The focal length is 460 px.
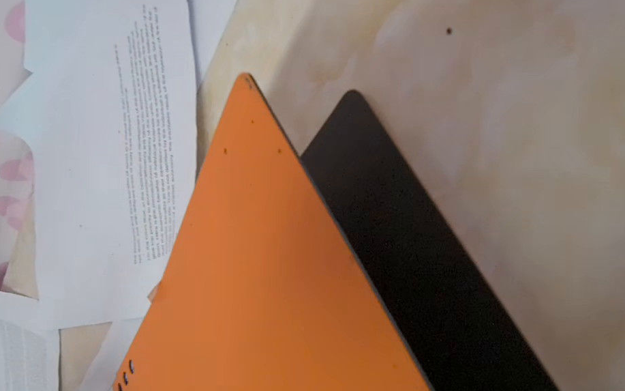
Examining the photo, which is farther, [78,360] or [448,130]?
[78,360]

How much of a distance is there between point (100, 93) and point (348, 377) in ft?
1.011

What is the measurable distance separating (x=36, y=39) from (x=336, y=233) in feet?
1.236

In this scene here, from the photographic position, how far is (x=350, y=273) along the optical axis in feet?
0.424

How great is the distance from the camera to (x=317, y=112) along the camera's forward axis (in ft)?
0.669

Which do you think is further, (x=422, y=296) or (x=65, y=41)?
(x=65, y=41)

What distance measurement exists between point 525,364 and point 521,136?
6.5 centimetres

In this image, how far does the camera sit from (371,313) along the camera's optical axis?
0.123 metres

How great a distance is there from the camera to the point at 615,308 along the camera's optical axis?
120mm

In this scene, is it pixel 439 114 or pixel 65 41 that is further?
pixel 65 41

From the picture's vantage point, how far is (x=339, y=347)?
133mm

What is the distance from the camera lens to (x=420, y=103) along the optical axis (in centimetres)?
16.9

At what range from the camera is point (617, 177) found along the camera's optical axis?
12.3 cm

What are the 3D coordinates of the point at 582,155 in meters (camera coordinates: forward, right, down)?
(0.130, 0.076, -0.010)

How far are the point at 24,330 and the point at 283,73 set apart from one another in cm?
44.4

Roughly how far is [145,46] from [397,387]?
26.8cm

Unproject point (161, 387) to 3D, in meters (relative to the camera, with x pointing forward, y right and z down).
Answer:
(0.234, -0.081, 0.097)

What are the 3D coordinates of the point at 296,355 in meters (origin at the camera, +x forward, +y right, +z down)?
(0.149, -0.005, 0.051)

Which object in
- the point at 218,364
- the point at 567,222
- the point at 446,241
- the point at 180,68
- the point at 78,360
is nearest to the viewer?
the point at 567,222

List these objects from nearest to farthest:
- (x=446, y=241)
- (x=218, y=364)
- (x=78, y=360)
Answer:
(x=446, y=241)
(x=218, y=364)
(x=78, y=360)

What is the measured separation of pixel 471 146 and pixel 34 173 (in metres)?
0.451

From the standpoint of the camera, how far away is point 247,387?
17.3 centimetres

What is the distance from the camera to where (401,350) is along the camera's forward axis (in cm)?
11.6
